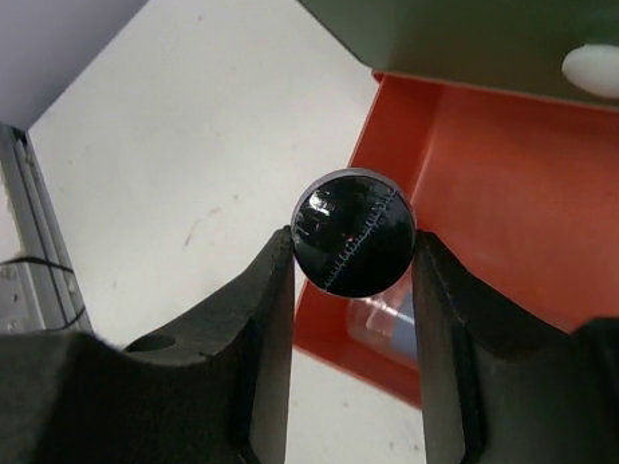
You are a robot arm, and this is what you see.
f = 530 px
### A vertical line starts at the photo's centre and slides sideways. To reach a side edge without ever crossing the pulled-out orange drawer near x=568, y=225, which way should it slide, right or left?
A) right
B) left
B

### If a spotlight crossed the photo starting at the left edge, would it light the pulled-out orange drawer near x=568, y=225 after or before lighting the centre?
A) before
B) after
B

